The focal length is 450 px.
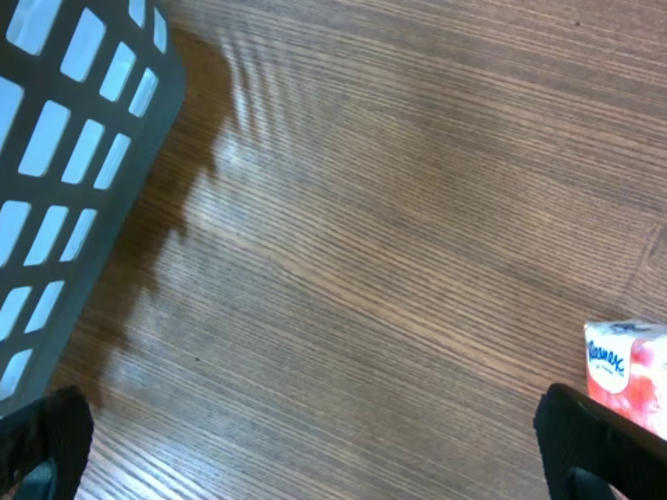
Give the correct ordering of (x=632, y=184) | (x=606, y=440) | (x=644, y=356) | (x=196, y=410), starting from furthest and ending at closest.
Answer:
(x=196, y=410)
(x=632, y=184)
(x=644, y=356)
(x=606, y=440)

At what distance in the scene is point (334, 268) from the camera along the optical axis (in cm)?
23.7

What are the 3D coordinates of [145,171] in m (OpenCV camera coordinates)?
(-0.104, -0.044, 0.246)

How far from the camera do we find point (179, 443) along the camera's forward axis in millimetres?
244

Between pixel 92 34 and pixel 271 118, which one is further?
pixel 271 118

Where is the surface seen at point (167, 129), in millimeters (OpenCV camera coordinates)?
(-93, -67, 249)

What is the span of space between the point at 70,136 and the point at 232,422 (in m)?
0.162

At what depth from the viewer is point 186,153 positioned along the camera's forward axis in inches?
9.80

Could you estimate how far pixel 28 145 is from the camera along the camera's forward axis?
14.5cm

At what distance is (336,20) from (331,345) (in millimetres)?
173

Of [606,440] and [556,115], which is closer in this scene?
[606,440]

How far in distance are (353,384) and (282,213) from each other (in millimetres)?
97

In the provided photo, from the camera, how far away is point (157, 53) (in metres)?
0.196

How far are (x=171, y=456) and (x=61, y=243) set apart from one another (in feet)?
0.435

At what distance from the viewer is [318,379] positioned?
9.27 inches

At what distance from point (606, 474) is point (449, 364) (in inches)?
6.06

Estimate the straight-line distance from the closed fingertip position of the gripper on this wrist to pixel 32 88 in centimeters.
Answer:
13.0

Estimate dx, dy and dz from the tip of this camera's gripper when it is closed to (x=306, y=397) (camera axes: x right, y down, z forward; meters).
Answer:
(-0.010, 0.044, 0.141)

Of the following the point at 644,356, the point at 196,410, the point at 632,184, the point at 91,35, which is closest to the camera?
the point at 91,35

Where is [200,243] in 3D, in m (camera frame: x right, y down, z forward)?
(-0.073, -0.003, 0.246)

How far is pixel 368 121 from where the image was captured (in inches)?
9.32

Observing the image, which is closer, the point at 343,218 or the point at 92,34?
the point at 92,34

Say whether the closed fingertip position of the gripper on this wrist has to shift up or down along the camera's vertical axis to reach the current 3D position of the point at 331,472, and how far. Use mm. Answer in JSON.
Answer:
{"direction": "down", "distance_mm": 82}

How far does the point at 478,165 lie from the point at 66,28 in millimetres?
184

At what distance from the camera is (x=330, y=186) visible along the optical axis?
0.781 ft

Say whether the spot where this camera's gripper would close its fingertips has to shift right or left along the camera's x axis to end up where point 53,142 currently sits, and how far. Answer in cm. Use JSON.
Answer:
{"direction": "left", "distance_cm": 9.5}

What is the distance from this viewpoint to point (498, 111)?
228 millimetres
